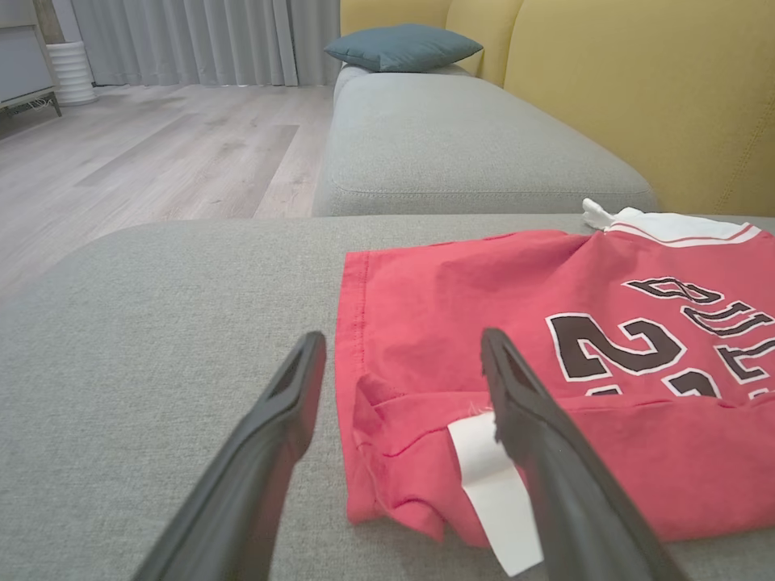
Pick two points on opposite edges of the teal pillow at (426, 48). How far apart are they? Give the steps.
Physical span: about 64.6 cm
Opposite edges: (325, 48), (482, 48)
Span in pixels = 482 - 325 = 157 px
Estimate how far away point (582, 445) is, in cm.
6.9
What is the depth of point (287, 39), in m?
3.055
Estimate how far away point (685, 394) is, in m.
0.206
